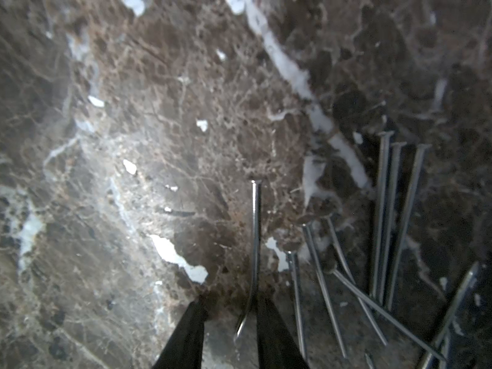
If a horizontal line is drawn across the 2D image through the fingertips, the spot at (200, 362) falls below it.
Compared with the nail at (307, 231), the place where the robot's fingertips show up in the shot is lower.
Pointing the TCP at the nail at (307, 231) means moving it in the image up.
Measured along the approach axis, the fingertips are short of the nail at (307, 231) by 0.4 inches.
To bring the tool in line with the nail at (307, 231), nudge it right.
